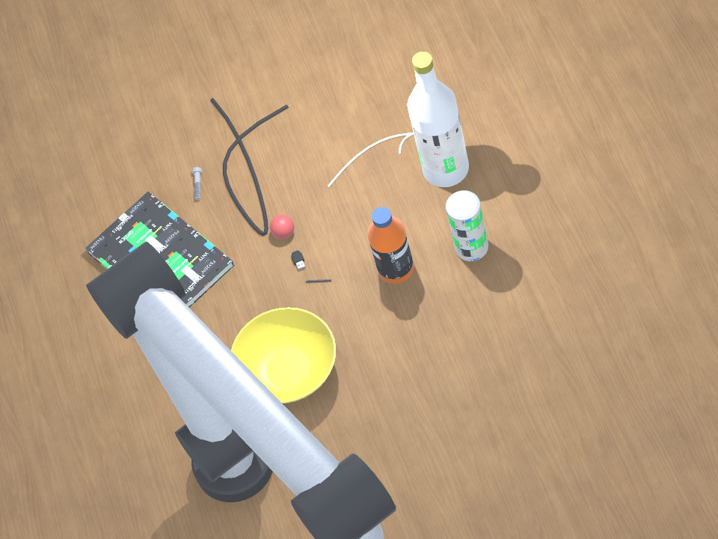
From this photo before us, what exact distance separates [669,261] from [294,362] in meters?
0.606

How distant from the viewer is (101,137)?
3.699 m

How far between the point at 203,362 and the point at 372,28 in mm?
1000

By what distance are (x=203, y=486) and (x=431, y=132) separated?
2.136 ft

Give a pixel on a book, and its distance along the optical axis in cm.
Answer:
[169, 240], 355.4 cm

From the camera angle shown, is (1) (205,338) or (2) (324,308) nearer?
(1) (205,338)

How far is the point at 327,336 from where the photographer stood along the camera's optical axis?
339.5cm

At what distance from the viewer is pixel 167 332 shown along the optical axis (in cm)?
294.2

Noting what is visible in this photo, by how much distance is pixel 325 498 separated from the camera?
279.3 cm

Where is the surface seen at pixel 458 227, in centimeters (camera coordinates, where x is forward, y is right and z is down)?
(337.5, 15.4, -6.5)

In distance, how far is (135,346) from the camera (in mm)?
3481

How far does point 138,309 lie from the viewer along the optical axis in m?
2.966

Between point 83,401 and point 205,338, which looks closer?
point 205,338

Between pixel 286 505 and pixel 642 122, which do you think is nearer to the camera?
pixel 286 505

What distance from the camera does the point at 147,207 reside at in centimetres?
359.3

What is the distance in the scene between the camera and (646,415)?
328.3 cm

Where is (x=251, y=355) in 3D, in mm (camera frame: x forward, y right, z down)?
(3422, -168, 135)

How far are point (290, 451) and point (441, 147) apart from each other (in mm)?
773
